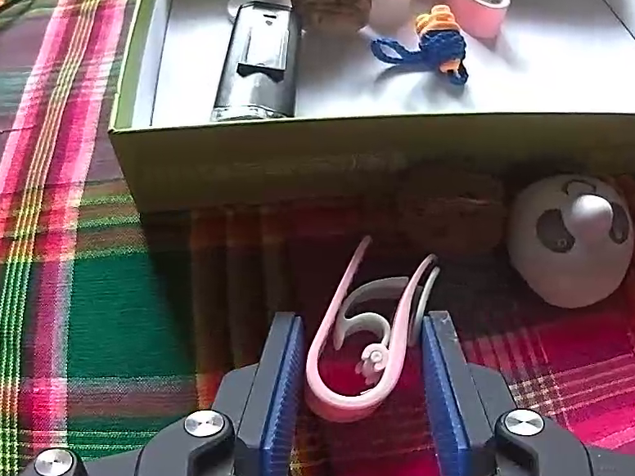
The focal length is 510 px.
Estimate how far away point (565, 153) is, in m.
0.15
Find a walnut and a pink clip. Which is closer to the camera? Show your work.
Walnut: at (333, 2), depth ≈ 18.0 cm
Pink clip: at (328, 405), depth ≈ 10.8 cm
Comparison: 10.8 < 18.0
Answer: pink clip
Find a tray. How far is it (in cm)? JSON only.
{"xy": [596, 76], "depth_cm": 20.9}
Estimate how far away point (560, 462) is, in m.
0.07
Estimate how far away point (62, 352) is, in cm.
11.5
